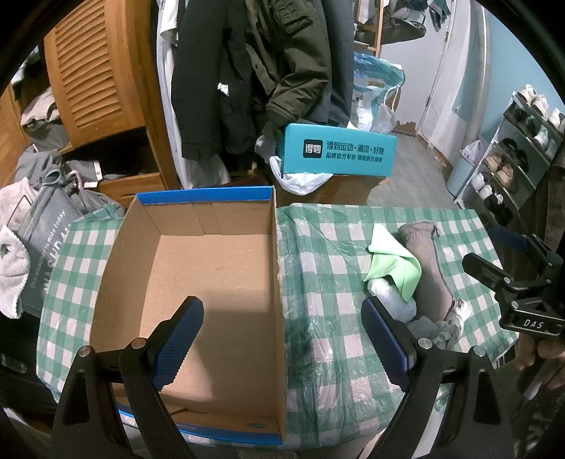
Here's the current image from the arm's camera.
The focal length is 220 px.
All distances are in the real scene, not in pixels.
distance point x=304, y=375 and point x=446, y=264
about 0.381 m

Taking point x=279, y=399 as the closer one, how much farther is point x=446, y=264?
about 0.178 m

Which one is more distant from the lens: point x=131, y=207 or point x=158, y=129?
point x=158, y=129

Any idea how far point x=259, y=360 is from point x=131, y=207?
about 0.293 m

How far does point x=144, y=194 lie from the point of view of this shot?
about 0.284 m

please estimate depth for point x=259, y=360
about 0.263 m

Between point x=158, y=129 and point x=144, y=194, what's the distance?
about 0.488 m

